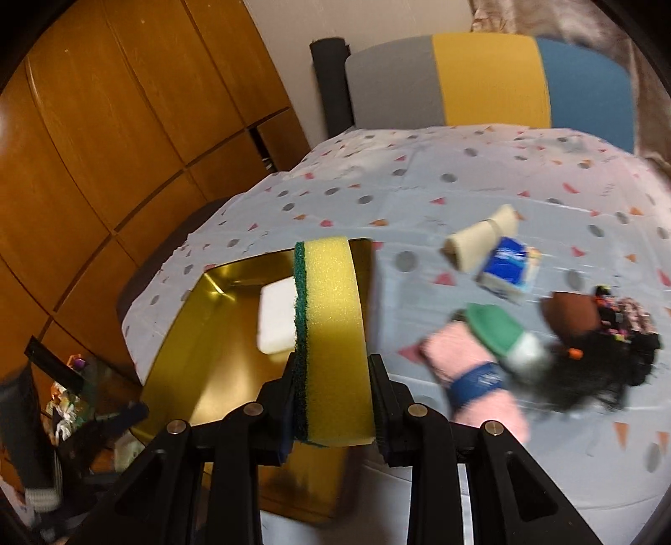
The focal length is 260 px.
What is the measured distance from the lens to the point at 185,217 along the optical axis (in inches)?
34.85

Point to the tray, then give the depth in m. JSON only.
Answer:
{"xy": [201, 336], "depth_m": 0.350}

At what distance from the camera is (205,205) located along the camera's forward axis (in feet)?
2.751

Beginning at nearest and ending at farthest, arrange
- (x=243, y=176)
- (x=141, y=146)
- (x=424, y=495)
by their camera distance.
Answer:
(x=424, y=495) < (x=141, y=146) < (x=243, y=176)

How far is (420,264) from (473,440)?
256 mm

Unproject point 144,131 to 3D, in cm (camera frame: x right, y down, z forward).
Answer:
(-70.4, -60.0, 62.3)

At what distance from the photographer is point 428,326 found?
0.796 ft

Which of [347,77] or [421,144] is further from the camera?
[347,77]

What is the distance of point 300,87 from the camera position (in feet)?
3.568

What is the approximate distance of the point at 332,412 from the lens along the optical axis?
87mm

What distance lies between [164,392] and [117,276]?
2.284 feet

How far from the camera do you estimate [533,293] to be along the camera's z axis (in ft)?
0.727

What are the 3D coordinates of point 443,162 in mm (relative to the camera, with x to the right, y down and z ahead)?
(229, -271, 455)

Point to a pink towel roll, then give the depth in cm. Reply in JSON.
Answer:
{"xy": [474, 373], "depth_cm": 16.5}

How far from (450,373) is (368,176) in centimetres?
44.6

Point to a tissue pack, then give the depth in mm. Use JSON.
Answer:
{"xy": [510, 268], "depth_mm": 223}

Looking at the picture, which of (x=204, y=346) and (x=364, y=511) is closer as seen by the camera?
(x=364, y=511)

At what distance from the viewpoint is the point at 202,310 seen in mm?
366

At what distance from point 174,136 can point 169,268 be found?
61.2 centimetres

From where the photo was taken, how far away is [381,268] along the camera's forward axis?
0.315 metres

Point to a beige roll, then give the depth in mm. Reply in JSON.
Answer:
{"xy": [482, 239], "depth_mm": 250}
